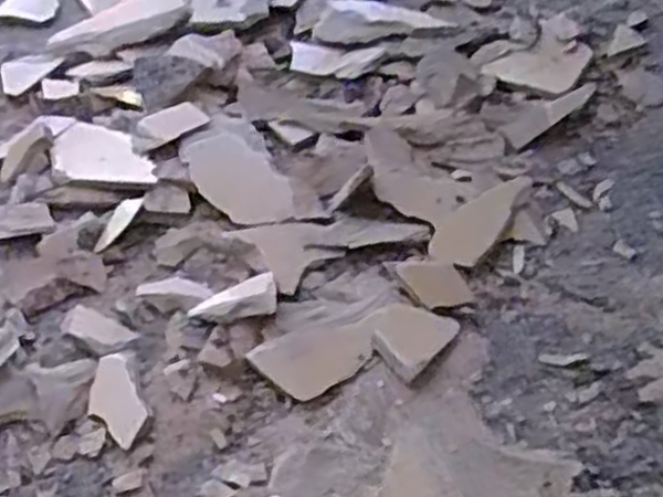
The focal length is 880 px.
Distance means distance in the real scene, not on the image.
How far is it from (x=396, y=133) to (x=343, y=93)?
0.086m

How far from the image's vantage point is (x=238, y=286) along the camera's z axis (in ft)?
2.421

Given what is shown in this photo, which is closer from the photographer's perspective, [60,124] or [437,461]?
[437,461]

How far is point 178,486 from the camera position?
61.5 cm

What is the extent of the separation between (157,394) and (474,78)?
1.508 feet

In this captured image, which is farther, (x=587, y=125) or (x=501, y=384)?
(x=587, y=125)

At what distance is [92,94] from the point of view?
38.13 inches

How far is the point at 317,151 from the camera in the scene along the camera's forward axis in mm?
859

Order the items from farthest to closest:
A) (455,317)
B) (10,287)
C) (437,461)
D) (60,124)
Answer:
(60,124), (10,287), (455,317), (437,461)

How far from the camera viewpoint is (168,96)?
93.3 cm

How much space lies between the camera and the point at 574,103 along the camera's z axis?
34.19 inches

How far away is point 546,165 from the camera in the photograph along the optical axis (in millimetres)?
809

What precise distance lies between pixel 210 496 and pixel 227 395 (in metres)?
0.083

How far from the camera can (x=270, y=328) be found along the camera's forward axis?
2.286ft

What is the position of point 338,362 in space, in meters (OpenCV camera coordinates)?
(0.005, 0.087, 0.669)

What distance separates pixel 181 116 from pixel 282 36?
176 mm

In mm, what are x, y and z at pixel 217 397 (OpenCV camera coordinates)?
(-86, 112, 662)

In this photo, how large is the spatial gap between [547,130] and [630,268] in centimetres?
18.1

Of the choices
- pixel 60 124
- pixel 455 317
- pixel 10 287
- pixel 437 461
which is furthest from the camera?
pixel 60 124

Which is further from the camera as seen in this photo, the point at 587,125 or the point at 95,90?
the point at 95,90

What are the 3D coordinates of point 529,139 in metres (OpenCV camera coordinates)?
(0.186, -0.102, 0.840)

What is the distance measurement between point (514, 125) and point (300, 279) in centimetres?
27.1

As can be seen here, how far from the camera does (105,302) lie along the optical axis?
745mm
